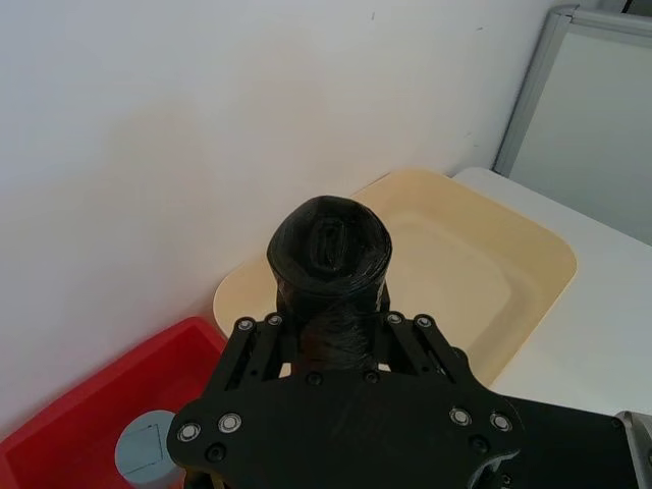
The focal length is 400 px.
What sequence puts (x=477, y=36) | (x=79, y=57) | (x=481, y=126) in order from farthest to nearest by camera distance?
1. (x=481, y=126)
2. (x=477, y=36)
3. (x=79, y=57)

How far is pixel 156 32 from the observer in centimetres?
25.9

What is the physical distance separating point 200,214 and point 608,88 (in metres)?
0.780

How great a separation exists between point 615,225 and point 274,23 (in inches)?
32.83

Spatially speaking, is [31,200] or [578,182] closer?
[31,200]

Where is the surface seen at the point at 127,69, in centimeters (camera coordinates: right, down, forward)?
(-12.8, -11.4, 25.7)

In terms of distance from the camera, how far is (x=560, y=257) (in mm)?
521

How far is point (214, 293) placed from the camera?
423 millimetres

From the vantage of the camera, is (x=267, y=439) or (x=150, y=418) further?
(x=150, y=418)

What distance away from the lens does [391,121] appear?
1.717 ft

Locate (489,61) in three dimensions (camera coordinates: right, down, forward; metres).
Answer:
(0.268, -0.301, 0.648)

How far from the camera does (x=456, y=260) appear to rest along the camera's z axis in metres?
0.574

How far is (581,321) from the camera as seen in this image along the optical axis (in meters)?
0.536

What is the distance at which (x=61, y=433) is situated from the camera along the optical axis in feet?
1.082

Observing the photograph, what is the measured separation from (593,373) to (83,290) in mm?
548

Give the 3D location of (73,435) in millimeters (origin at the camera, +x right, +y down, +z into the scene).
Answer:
(-215, 162, 339)

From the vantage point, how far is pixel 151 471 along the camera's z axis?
0.269 m

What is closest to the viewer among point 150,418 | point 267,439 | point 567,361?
point 267,439

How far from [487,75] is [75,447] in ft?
2.455

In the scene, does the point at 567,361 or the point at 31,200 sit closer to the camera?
the point at 31,200

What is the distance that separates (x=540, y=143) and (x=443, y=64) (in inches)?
16.32

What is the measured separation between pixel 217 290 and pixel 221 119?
6.72 inches

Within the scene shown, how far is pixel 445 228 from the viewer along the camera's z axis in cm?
59.7
